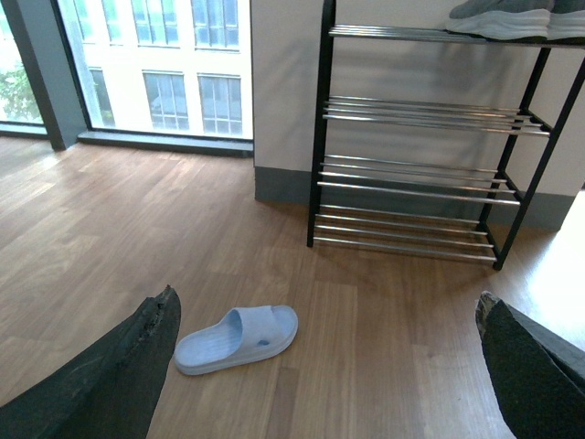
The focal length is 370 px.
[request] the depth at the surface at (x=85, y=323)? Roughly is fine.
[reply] 74 cm
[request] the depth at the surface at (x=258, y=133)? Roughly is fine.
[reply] 111 cm
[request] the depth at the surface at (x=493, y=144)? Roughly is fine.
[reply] 104 cm
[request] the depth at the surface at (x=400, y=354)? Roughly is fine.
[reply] 69 cm
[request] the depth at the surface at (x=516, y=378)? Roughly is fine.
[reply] 8 cm
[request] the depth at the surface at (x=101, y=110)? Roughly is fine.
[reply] 179 cm
